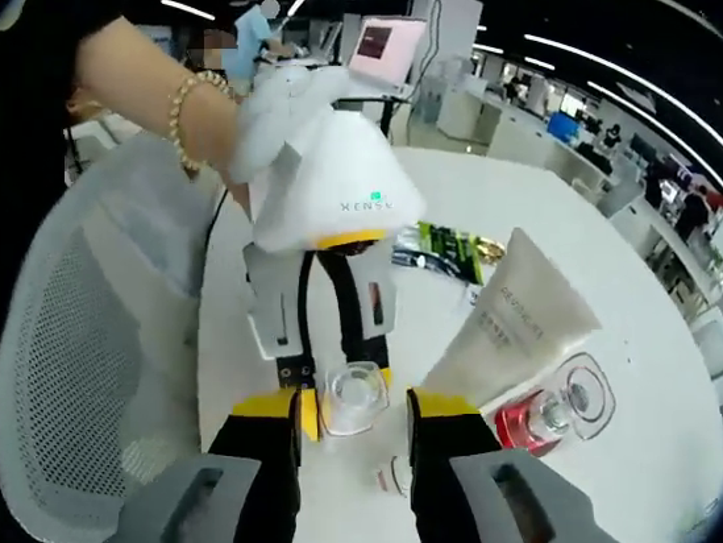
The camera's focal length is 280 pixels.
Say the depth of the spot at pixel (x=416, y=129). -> That's 3.383 metres.
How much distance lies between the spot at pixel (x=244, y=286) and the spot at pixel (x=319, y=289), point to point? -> ~0.088 metres
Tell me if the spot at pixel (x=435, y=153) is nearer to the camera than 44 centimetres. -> no
